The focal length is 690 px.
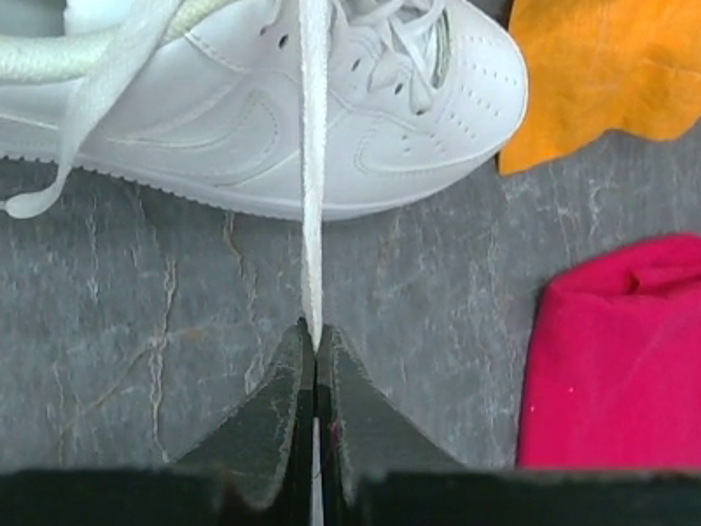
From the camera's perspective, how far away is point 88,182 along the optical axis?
9.29 inches

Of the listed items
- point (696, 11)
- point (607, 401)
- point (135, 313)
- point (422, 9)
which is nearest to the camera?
point (422, 9)

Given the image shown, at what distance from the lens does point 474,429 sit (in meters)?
0.36

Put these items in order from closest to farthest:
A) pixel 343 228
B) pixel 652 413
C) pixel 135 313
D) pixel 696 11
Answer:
pixel 135 313 < pixel 343 228 < pixel 696 11 < pixel 652 413

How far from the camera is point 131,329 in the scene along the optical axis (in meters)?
0.25

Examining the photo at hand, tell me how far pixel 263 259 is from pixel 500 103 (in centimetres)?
11.5

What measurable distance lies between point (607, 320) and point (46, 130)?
0.31 meters

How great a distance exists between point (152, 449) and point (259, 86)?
149 mm

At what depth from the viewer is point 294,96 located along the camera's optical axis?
0.19 meters

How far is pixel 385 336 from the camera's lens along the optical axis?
31.9 cm

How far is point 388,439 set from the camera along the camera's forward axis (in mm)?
86

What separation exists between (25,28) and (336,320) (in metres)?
0.17

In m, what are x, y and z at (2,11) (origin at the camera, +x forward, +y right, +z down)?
(0.187, -0.098, -0.071)

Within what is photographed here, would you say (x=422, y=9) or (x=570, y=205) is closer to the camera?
(x=422, y=9)

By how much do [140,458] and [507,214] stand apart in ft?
0.72

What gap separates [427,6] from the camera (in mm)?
223

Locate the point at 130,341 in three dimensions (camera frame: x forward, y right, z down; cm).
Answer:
(24.8, -8.1, 2.9)

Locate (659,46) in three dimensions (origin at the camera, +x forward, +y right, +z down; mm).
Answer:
(355, 160, -113)

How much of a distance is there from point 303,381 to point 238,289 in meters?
0.17

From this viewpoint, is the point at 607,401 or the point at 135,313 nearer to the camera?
the point at 135,313

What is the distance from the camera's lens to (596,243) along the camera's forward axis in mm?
411

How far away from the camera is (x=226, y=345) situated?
272 millimetres

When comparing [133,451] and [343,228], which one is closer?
[133,451]
